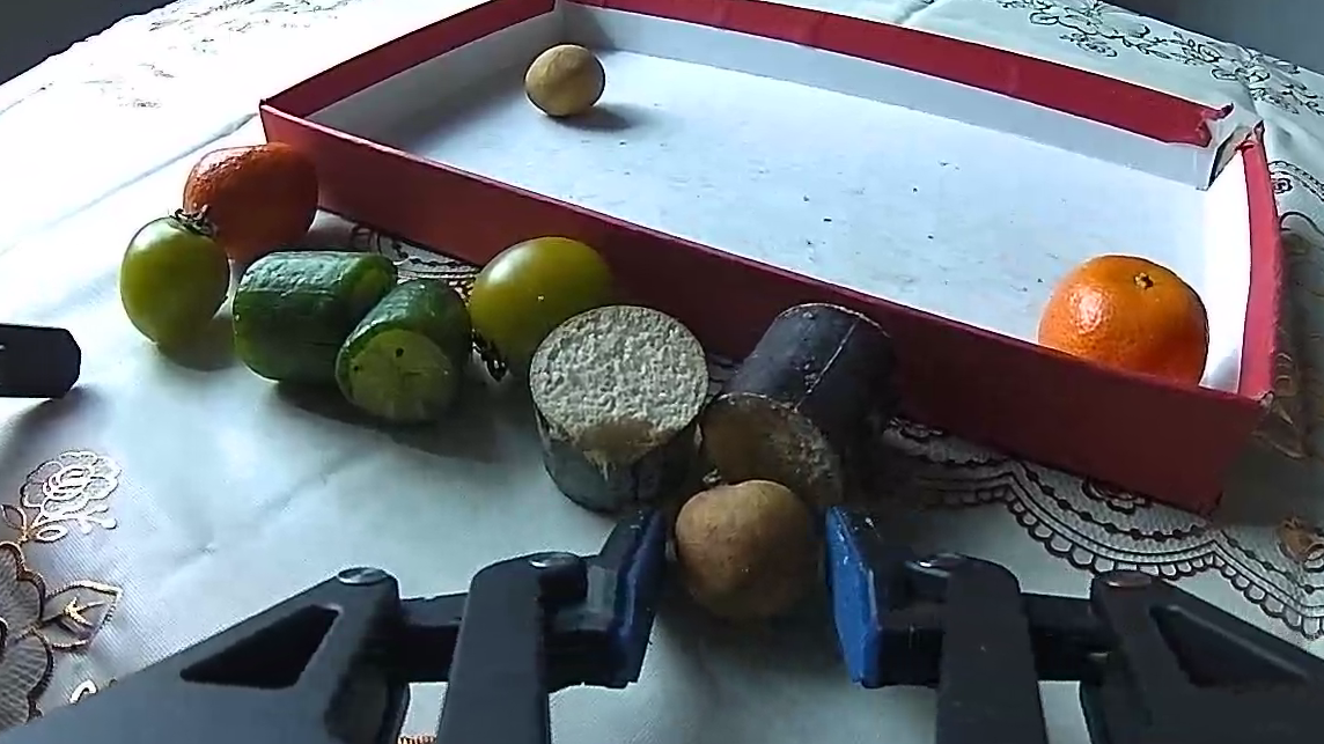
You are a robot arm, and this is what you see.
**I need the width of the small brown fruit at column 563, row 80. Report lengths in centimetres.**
3.1

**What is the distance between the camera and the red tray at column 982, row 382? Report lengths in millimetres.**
188

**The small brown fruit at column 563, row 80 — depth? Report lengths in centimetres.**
31.8

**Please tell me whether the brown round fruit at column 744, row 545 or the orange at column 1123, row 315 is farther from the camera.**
orange

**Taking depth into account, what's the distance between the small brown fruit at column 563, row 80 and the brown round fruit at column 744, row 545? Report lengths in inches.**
8.9

